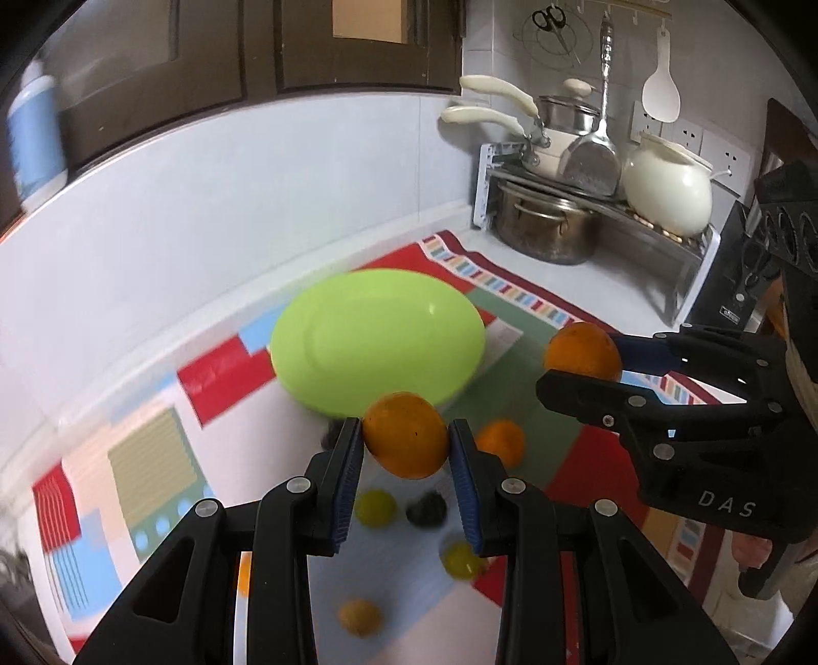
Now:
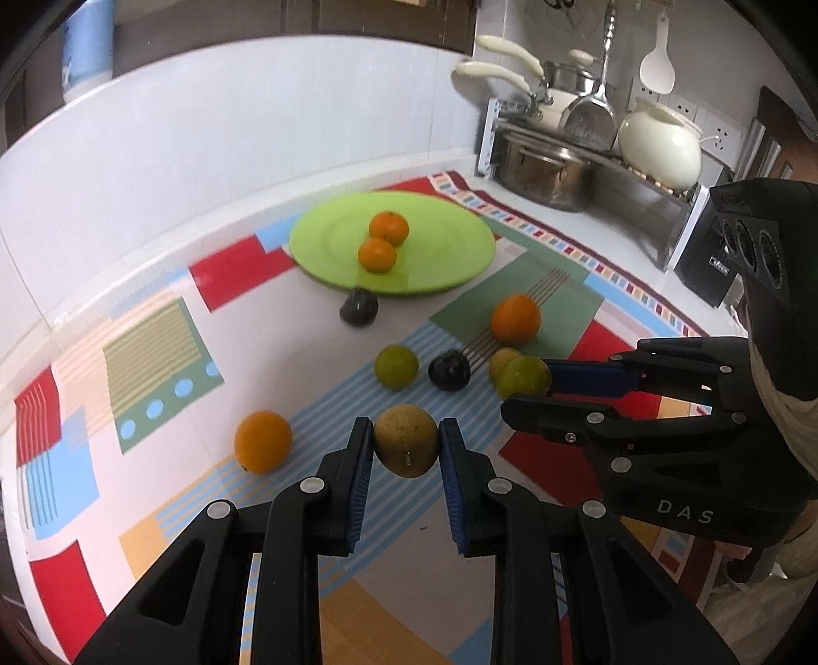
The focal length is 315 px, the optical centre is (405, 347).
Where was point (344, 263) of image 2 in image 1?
[326, 374]
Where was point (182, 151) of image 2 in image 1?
[151, 257]
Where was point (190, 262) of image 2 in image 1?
[178, 366]
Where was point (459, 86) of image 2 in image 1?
[447, 133]
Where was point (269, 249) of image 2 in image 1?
[253, 351]
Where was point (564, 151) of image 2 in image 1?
[563, 203]
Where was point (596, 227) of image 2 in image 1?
[600, 280]
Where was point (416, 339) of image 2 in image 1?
hidden
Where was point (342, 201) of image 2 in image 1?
[326, 287]
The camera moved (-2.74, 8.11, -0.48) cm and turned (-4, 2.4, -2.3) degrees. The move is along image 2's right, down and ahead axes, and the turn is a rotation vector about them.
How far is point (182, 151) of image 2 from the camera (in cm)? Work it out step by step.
In image 1: (151, 257)
Lens distortion: too large to triangulate
Depth ≈ 20.1 cm
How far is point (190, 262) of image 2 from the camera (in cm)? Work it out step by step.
In image 1: (178, 366)
Lens distortion: too large to triangulate
Depth ≈ 26.6 cm
